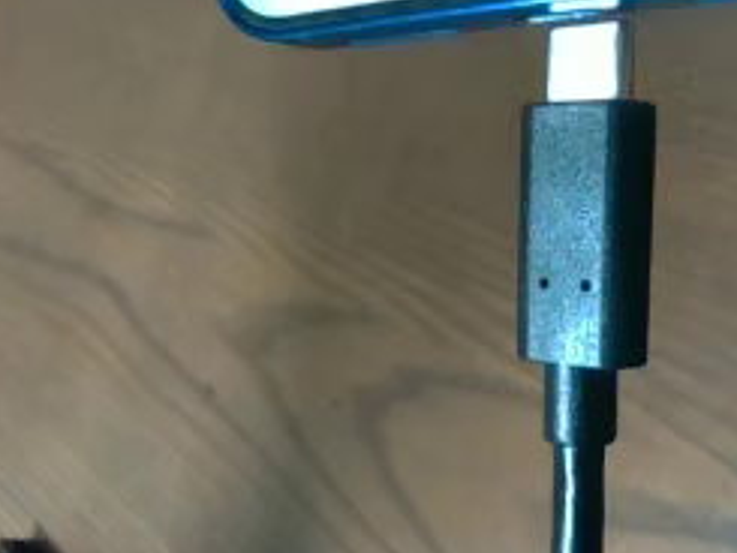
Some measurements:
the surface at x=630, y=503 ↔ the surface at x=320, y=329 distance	0.18 m
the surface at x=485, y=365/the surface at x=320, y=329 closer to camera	the surface at x=485, y=365
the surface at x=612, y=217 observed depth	0.08 m
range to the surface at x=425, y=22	0.09 m
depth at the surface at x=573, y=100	0.09 m
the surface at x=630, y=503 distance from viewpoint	0.29 m
